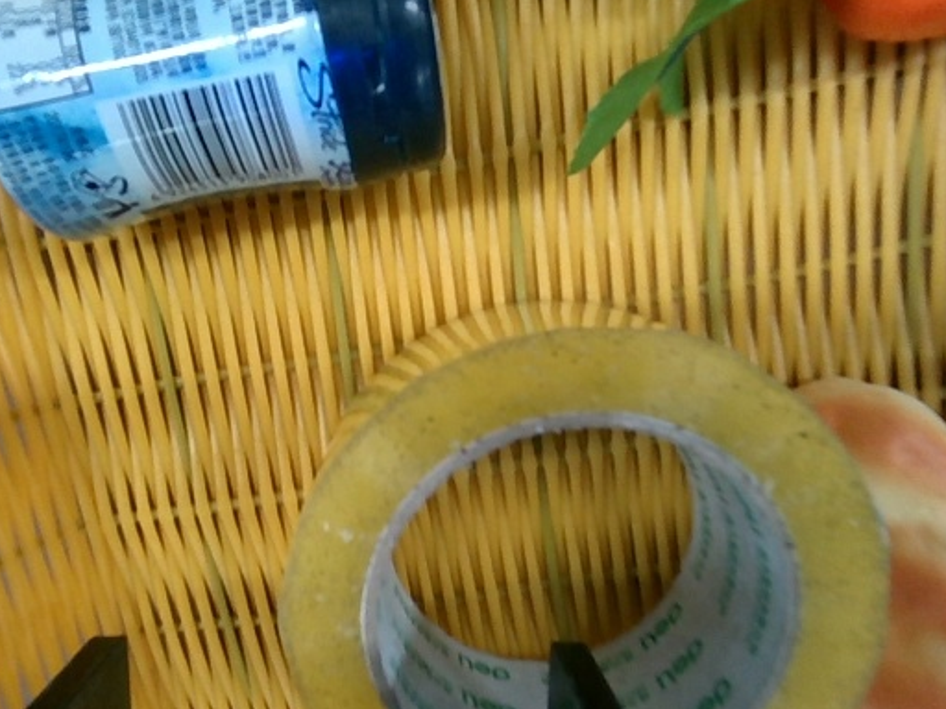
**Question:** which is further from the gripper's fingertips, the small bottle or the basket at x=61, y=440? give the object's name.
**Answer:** The small bottle

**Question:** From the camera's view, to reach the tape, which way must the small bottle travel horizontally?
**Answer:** Right

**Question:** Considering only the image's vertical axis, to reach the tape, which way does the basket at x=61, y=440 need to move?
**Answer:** Down

